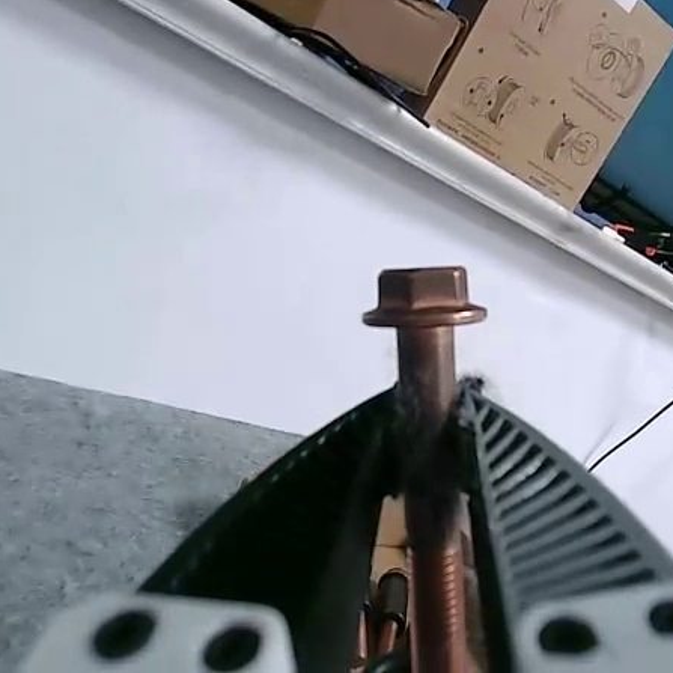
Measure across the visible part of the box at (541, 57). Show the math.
Real span ≈ 17.8 cm
Edges: (454, 3), (632, 113)
Apparent span = √((632 - 454)² + (113 - 3)²) = 209 px
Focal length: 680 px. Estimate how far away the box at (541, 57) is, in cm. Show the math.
Depth = focal length × real span / apparent span = 680 × 17.8 / 209 = 57.9 cm
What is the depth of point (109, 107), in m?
0.402
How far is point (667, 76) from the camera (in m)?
0.870
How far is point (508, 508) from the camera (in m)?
0.100
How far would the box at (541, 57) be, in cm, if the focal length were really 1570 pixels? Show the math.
Depth = focal length × real span / apparent span = 1570 × 17.8 / 209 = 133.7 cm
